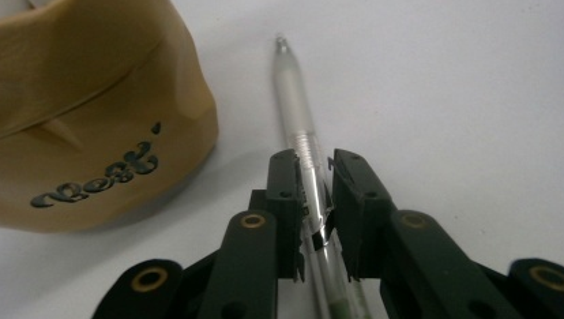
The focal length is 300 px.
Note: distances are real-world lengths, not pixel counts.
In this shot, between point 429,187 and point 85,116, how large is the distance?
0.372ft

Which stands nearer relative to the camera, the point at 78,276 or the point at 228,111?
the point at 78,276

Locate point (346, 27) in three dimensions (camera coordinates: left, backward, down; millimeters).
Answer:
(-32, -146, -65)

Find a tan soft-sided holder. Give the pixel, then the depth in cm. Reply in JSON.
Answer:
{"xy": [97, 117], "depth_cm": 6.4}

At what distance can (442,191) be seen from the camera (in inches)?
4.46

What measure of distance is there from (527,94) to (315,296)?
0.420 feet

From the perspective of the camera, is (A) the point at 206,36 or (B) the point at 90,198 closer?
(B) the point at 90,198

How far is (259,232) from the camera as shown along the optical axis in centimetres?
6.5

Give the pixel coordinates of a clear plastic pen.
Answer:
(294,109)

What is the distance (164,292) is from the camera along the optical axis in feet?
0.17

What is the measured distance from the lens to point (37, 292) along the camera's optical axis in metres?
0.10

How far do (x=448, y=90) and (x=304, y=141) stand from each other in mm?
80

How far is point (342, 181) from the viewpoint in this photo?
81 mm

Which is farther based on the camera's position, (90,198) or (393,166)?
(393,166)

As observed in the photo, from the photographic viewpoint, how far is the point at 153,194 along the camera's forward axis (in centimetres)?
10.0

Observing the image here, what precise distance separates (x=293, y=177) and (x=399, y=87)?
81 mm

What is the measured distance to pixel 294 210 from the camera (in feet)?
0.24

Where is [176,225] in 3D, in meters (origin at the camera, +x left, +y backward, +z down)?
(0.039, -0.109, 0.024)

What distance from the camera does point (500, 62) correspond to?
0.14 metres
